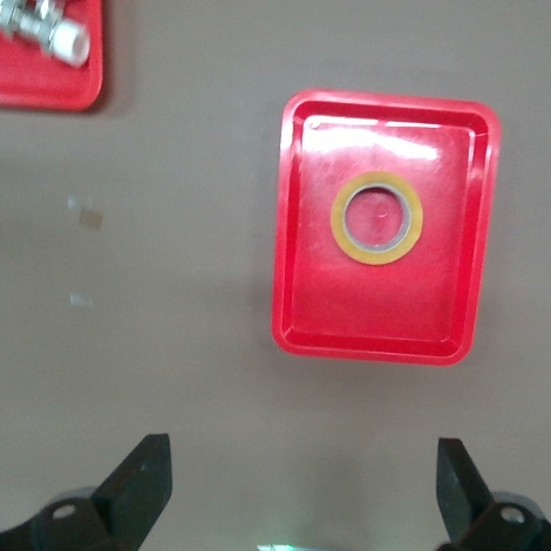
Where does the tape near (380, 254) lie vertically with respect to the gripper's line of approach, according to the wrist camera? 4.6 cm up
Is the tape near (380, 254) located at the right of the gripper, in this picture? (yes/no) yes
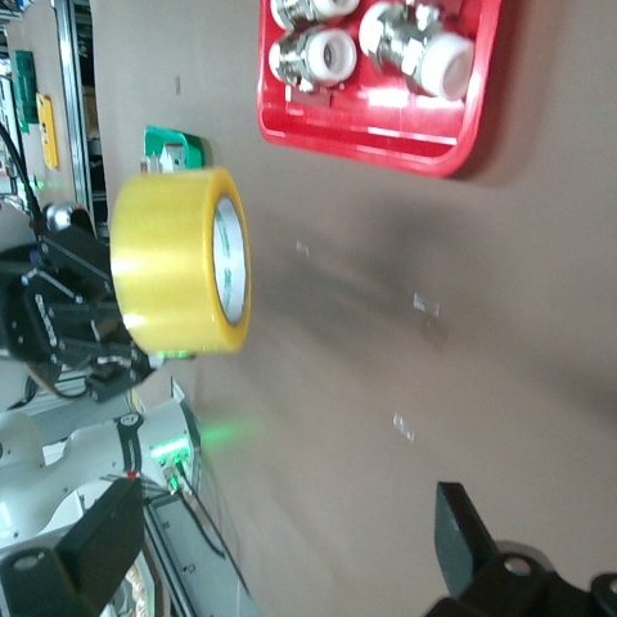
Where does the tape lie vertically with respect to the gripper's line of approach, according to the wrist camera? 8.2 cm up
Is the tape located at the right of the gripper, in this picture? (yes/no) no
